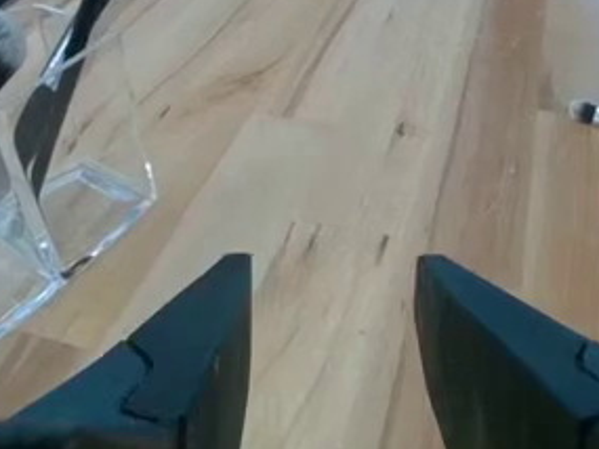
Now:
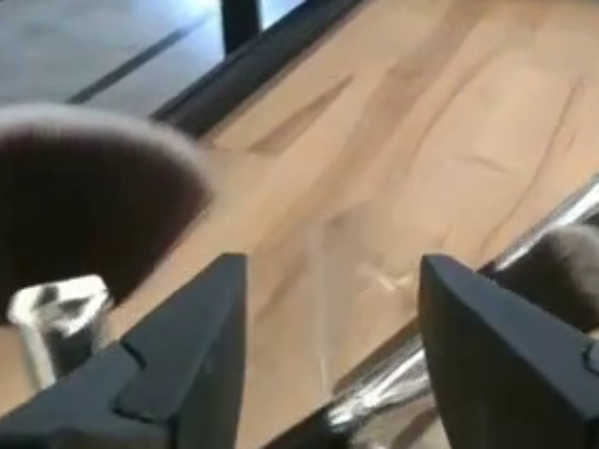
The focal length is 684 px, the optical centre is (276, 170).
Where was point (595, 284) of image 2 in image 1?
[1, 45]
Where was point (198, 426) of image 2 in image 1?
on the gripper
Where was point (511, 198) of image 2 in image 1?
[176, 64]
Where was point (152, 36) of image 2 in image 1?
hidden
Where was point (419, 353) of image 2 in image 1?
out of view
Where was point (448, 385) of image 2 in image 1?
on the gripper
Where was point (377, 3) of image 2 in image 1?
out of view
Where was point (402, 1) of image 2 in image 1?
out of view
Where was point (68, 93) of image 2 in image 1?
out of view
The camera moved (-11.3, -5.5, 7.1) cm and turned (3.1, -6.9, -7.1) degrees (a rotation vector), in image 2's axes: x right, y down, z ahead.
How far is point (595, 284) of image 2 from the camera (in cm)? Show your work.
Same point in image 1: (1, 45)
Lens distortion: small
Corrected for the turn = (1, 45) rotated by (-3.1, 6.9, 7.1) degrees = (109, 60)
Disparity in x = 109 - 595 = -486 px
Pixels from centre = 109 - 276 = -167 px
Depth = (focal length * move right - pixels from centre * move ahead) / disparity = (684 * (-11.3) - (-167) * 7.1) / (-486) = (-7729.2 - (-1185.7)) / (-486) = -6543.5 / (-486) = 13.5 cm
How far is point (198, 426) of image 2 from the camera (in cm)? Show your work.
Same point in image 1: it moves with the camera, so can't triangulate
Depth ~ 7.1 cm
